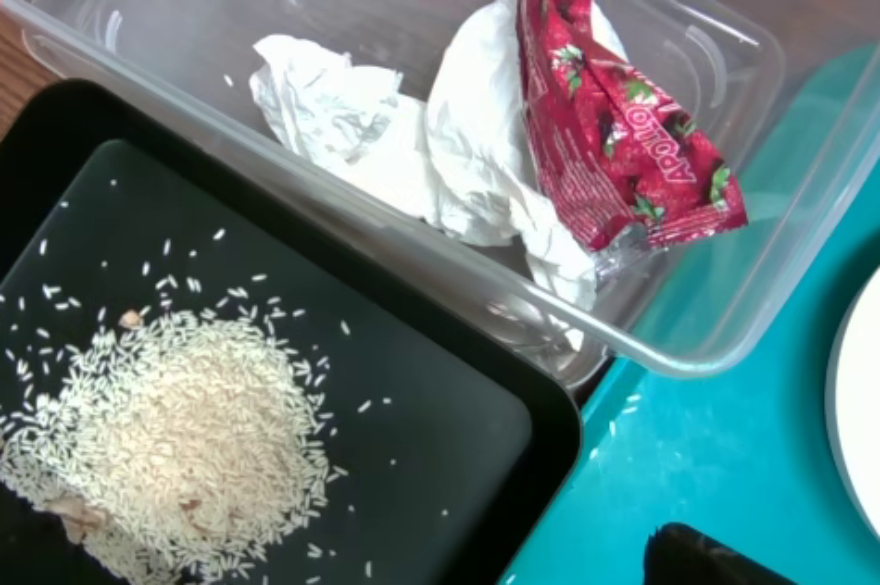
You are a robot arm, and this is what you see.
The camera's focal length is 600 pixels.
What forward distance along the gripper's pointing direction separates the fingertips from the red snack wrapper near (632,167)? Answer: About 14 cm
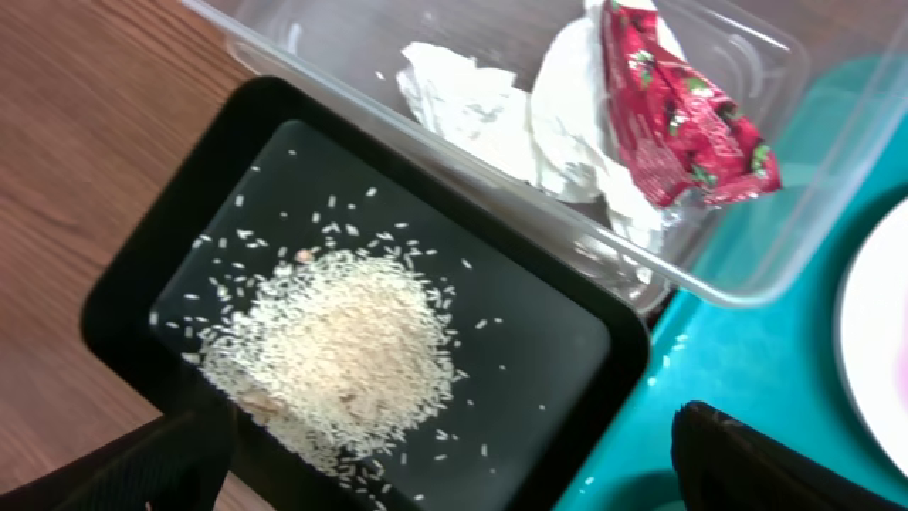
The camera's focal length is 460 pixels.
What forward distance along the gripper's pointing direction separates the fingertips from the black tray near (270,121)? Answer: About 23 cm
